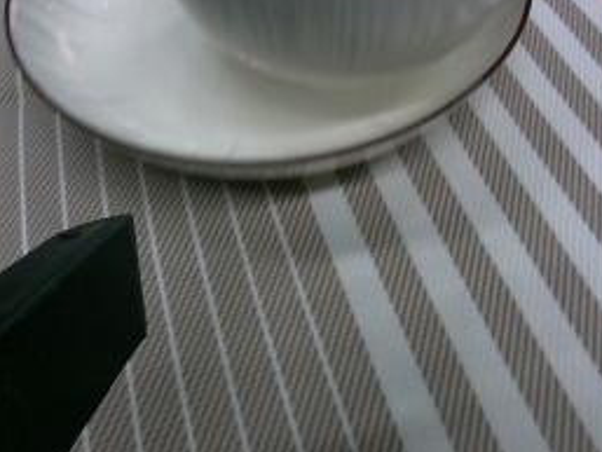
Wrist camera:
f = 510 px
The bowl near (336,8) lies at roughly 11.5 cm from the camera.
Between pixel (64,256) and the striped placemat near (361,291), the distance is 9.1 cm.
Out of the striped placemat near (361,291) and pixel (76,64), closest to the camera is the striped placemat near (361,291).
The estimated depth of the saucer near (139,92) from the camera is 18.4 cm.
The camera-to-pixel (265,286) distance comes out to 15.2 cm.
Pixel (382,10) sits 11.5 cm from the camera.
